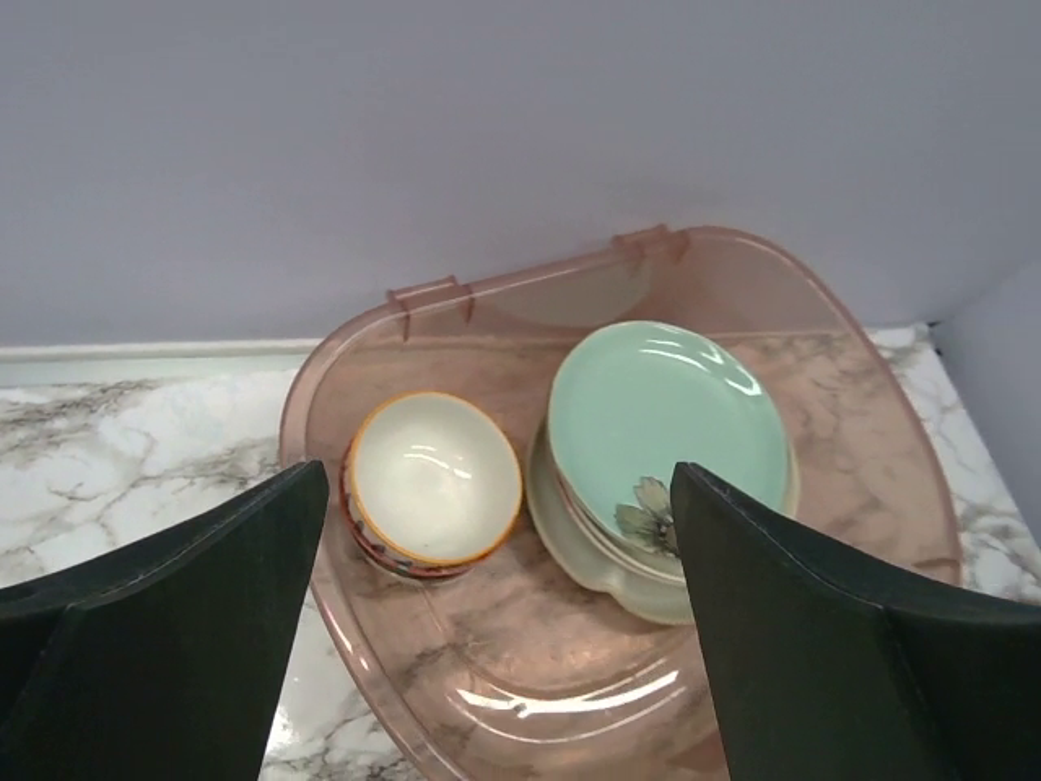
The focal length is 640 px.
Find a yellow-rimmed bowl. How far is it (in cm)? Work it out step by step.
Location: (435, 487)
Edge pixels: (348, 479), (521, 479)
Size in pixels = 521 - 348 = 173 px
Real size ≈ 11.1 cm
Distance = focal length × real size / size in pixels = 640 × 11.1 / 173 = 41.1 cm
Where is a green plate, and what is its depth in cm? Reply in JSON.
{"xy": [648, 397], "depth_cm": 50.0}
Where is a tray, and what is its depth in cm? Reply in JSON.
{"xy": [505, 674], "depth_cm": 45.3}
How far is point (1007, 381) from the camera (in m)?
0.695
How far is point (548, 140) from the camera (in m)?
0.381
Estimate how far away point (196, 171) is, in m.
0.353
